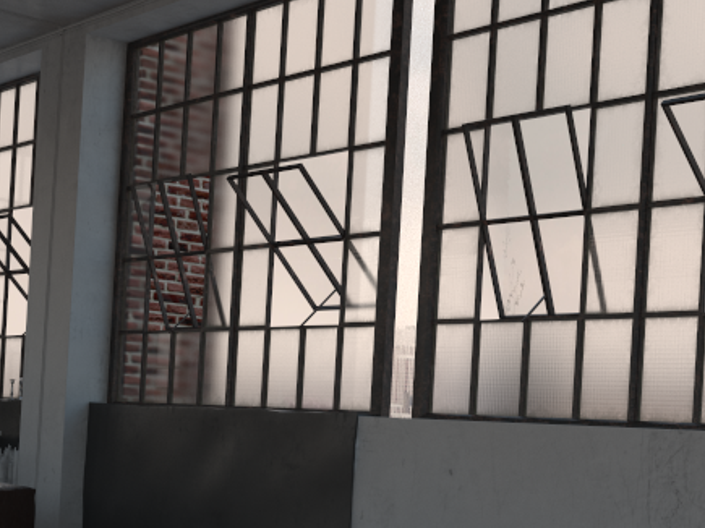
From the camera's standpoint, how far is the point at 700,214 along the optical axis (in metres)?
5.77

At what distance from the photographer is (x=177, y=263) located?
8562 mm

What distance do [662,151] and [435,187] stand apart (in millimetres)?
1285

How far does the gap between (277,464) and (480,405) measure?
1.33 meters

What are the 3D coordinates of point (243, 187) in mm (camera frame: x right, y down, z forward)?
(-574, -401, 7663)

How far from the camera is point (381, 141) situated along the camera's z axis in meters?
7.26

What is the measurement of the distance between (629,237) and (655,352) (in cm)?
50

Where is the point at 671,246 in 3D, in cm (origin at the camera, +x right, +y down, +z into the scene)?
(128, -6, 585)

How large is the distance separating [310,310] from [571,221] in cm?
3533

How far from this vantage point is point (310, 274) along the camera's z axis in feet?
25.7

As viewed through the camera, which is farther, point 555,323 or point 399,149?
point 399,149

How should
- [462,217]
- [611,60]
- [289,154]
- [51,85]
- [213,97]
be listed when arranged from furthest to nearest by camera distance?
[51,85] → [213,97] → [289,154] → [462,217] → [611,60]

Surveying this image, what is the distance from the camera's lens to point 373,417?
6.87 m

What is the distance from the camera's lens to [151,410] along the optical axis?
27.3 ft

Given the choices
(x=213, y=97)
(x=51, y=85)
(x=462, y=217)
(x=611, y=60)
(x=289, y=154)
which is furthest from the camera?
(x=51, y=85)

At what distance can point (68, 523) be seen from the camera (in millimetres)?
8706

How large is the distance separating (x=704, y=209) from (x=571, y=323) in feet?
2.58

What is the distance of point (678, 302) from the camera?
5.79 metres

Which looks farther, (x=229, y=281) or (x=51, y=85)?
(x=51, y=85)

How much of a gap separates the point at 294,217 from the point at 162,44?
6.39 feet

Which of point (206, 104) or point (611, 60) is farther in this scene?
point (206, 104)

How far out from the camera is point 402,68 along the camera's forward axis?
23.6 ft

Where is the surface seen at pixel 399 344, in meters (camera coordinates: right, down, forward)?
(1.34, 2.29, 41.01)
